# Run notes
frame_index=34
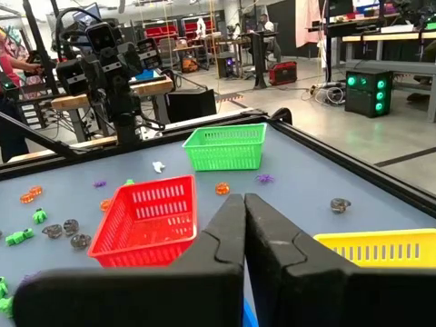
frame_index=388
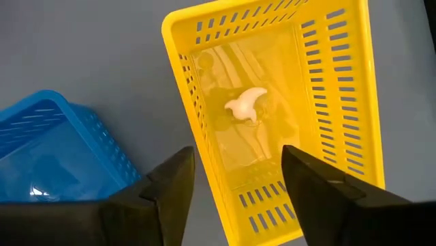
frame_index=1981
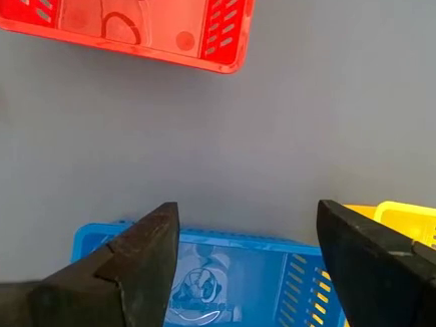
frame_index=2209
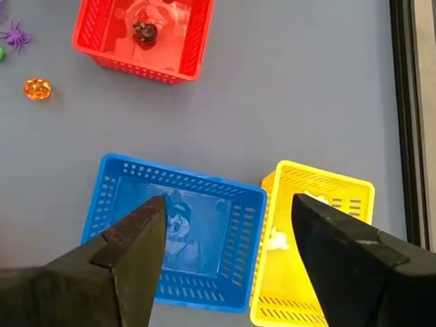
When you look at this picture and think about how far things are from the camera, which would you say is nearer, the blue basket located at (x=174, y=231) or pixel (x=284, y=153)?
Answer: blue basket located at (x=174, y=231)
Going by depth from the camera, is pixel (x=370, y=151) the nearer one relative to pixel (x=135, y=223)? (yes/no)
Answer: no
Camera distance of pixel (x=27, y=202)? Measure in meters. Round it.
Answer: 0.27
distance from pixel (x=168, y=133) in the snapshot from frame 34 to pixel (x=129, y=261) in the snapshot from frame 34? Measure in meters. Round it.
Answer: 0.52
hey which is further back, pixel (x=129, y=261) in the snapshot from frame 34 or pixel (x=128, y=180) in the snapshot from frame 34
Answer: pixel (x=128, y=180) in the snapshot from frame 34
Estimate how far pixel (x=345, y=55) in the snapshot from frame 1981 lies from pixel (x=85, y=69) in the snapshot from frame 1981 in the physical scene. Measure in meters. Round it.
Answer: 0.18
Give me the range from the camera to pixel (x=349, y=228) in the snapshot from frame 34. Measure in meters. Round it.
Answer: 0.35
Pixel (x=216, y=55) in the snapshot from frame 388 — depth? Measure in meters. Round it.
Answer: 0.17
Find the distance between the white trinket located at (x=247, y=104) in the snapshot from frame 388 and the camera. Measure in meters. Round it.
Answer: 0.17
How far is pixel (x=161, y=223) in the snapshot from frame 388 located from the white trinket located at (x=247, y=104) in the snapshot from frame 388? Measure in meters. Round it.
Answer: 0.12
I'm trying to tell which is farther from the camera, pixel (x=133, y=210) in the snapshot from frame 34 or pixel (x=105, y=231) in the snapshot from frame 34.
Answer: pixel (x=133, y=210) in the snapshot from frame 34
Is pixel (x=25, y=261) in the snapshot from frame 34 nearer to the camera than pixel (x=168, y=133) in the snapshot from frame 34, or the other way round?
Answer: pixel (x=25, y=261) in the snapshot from frame 34
